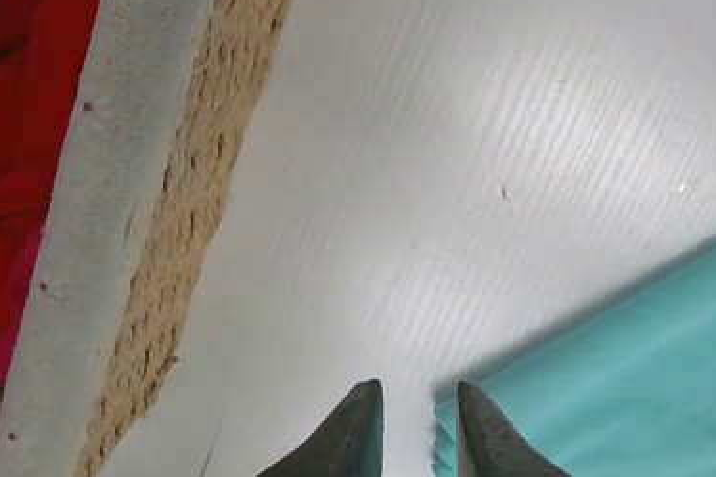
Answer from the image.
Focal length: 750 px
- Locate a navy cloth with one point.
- I can't answer that: there isn't a navy cloth in the photo.
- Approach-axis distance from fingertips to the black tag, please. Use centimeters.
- I can't find the black tag in this picture.
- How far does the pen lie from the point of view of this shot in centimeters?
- The camera can't see the pen from here.
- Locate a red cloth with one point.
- [0, 179]
